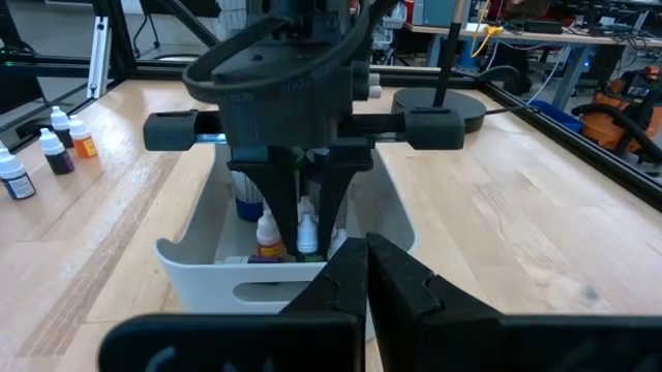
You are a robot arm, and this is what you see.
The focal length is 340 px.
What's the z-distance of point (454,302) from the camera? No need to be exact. 6 centimeters
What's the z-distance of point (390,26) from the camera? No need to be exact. 201 centimeters
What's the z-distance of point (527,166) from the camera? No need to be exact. 44 centimeters
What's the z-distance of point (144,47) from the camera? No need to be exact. 373 centimeters
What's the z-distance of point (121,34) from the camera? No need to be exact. 60 centimeters
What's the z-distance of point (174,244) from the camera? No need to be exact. 19 centimeters
